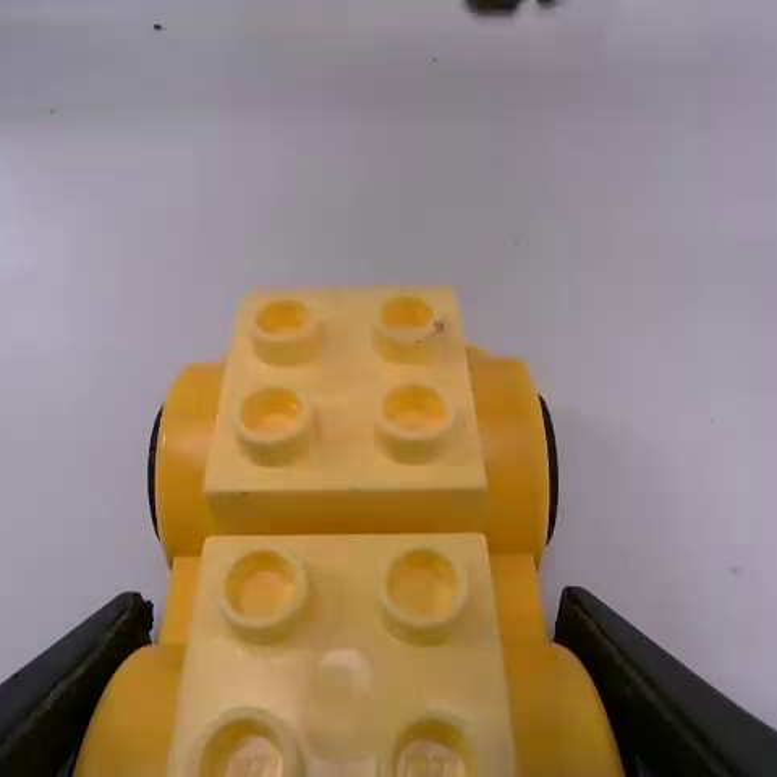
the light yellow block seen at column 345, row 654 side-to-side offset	0.001 meters to the left.
